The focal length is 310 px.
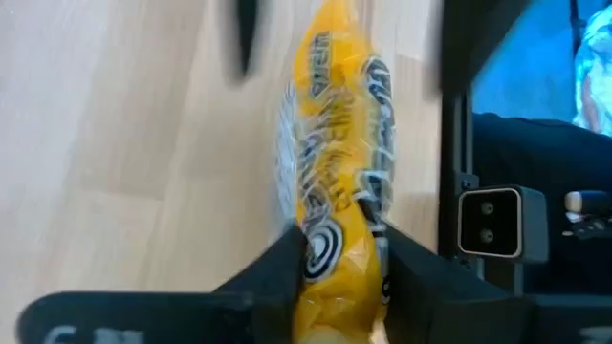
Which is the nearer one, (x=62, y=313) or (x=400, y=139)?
(x=62, y=313)

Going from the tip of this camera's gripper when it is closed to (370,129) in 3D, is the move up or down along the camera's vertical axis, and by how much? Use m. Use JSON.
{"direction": "up", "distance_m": 0.033}

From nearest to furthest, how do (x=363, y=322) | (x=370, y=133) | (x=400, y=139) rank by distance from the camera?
(x=363, y=322) → (x=370, y=133) → (x=400, y=139)

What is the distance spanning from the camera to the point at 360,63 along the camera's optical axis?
0.353 ft

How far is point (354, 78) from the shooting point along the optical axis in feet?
0.35

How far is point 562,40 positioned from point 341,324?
98.16 inches

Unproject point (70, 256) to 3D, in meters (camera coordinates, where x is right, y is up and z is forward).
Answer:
(-0.118, -0.040, 0.152)

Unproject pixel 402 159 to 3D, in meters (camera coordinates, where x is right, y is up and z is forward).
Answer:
(0.070, 0.012, 0.233)

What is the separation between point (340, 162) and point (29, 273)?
16.0 cm

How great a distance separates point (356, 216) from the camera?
0.266 ft

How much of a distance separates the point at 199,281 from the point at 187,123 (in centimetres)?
9.0

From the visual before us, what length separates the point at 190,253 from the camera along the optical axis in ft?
0.56

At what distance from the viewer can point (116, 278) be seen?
15.7 cm

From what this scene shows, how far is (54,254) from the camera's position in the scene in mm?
149

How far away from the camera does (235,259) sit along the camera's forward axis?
0.589 feet

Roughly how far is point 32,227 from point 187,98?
10.1 cm

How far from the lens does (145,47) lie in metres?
0.18

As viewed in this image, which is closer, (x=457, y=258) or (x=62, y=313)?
(x=62, y=313)

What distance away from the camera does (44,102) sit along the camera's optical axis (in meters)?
0.16

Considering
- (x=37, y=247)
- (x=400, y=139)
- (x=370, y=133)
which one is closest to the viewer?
(x=370, y=133)

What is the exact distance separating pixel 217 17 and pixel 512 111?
1793 mm

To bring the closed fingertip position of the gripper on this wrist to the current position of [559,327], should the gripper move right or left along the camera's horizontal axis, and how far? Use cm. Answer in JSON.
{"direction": "right", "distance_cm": 1.9}

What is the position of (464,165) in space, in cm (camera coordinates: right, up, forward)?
(12.5, 0.8, 24.7)

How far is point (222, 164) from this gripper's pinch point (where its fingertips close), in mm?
101

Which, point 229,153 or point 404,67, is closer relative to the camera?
point 229,153

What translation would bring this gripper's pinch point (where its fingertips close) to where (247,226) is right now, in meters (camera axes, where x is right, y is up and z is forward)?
(-0.047, -0.012, 0.075)

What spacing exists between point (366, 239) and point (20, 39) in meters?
0.20
